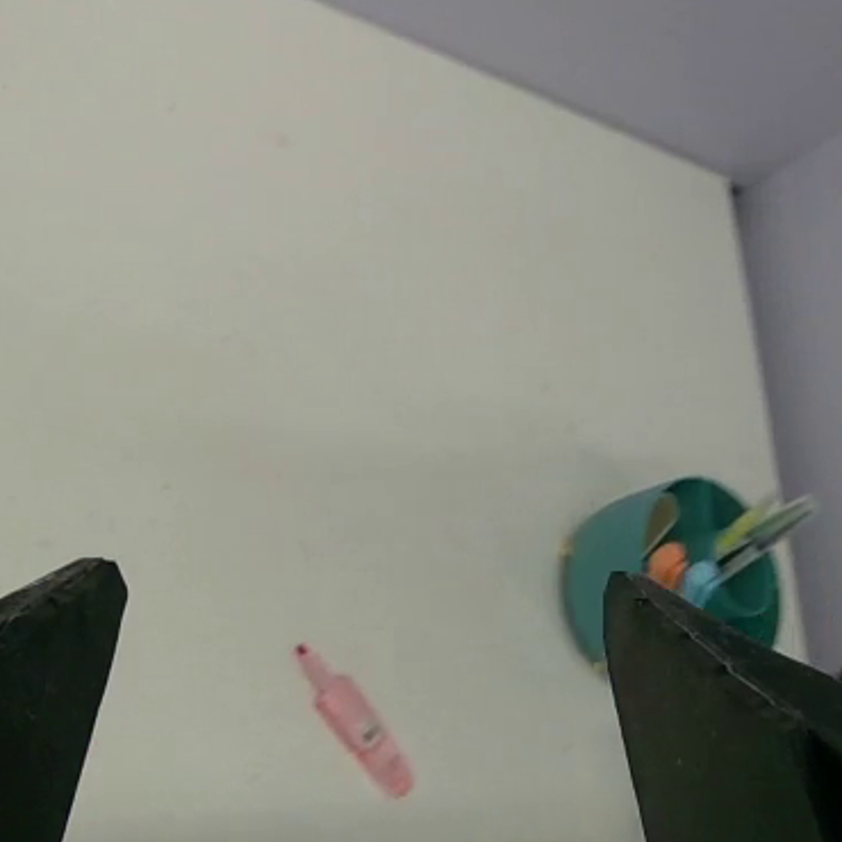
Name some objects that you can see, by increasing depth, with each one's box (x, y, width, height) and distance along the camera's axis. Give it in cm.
1. pink bottle: [296, 644, 116, 152], 55.3 cm
2. teal cup: [560, 478, 221, 189], 62.4 cm

